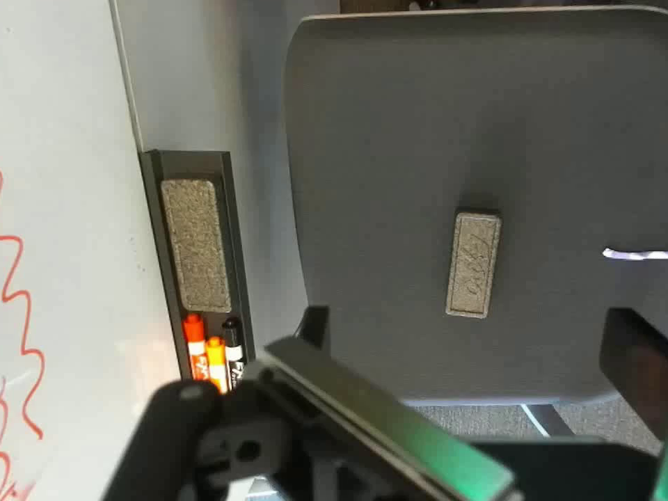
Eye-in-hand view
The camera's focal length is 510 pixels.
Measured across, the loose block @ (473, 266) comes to 0.051 metres.
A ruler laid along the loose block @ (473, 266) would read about 0.128 metres.
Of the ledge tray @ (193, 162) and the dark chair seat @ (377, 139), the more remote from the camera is the dark chair seat.
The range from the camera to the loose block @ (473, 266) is 0.591 metres.
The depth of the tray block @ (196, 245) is 0.467 metres.
